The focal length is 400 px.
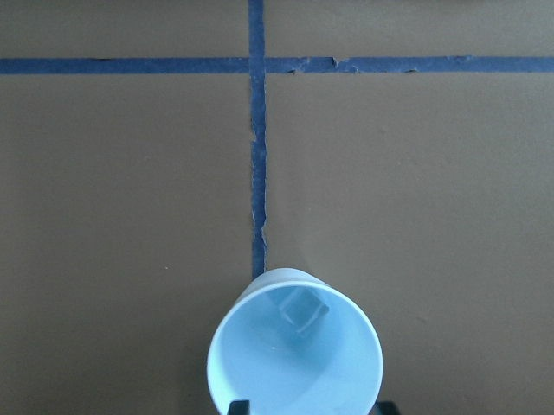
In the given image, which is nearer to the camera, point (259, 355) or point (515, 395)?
point (259, 355)

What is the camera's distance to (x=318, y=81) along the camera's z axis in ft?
0.822

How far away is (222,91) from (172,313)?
0.144m

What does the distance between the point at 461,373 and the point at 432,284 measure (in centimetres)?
6.3

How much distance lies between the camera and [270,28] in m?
0.248

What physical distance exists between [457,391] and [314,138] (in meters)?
0.190

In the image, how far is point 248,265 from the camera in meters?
0.254

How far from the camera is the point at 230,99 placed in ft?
0.818

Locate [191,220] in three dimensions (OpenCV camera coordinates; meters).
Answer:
(-0.054, 0.009, 0.252)

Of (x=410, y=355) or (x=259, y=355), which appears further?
(x=410, y=355)

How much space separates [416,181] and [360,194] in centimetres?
3.7

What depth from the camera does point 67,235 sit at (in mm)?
250

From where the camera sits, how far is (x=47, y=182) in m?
0.248

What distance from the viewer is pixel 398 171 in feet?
0.837

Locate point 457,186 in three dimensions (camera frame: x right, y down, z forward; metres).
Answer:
(0.115, -0.013, 0.257)

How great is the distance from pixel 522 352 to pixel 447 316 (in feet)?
0.186

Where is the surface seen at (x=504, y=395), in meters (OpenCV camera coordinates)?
(0.150, 0.126, 0.264)

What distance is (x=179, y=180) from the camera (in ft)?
0.822

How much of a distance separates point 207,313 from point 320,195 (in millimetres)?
104

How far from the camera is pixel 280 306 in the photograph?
0.823 feet
